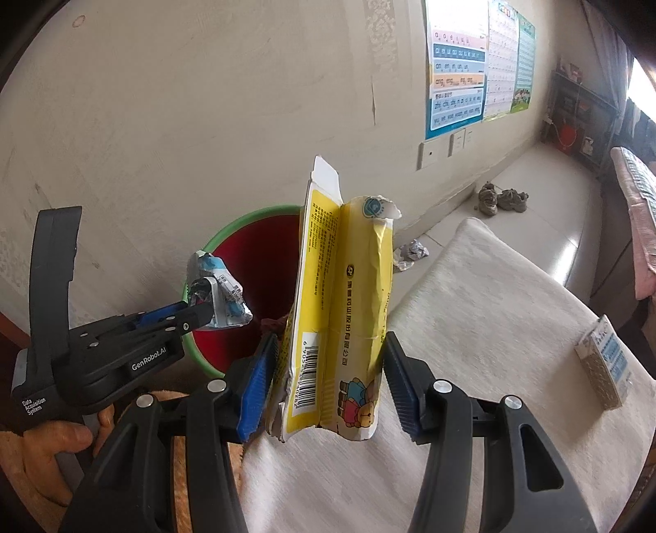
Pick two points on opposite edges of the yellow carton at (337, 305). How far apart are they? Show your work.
True size ≈ 3.7 cm
Edges: (295, 298), (386, 314)
Size in pixels = √((386 − 295)² + (314 − 298)²) = 92 px
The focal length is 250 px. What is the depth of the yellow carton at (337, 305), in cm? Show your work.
Distance = focal length × true size ÷ size in pixels = 250 × 3.7 ÷ 92 = 10.1 cm
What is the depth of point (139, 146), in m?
0.24
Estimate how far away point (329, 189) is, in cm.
11.2
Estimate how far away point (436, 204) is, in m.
0.85
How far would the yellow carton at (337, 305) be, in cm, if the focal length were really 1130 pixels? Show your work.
Distance = focal length × true size ÷ size in pixels = 1130 × 3.7 ÷ 92 = 45.4 cm
